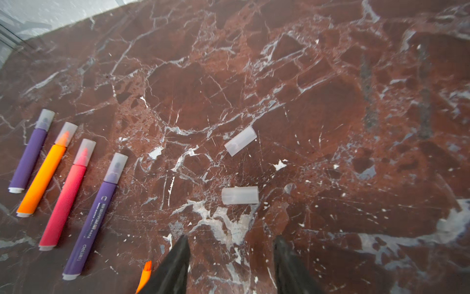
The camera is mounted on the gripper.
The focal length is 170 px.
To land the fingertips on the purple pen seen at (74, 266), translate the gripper 6.7 in left, 3.9 in down and 1.7 in forward.
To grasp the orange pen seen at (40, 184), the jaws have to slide left.
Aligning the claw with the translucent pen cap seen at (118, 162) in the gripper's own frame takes 5.8 in left and 0.9 in down.
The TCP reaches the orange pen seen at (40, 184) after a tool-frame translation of 10.9 in left, 2.4 in down and 5.0 in forward.
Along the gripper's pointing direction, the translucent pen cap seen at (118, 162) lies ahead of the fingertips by 4.8 in.
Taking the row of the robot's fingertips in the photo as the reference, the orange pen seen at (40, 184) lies above it.
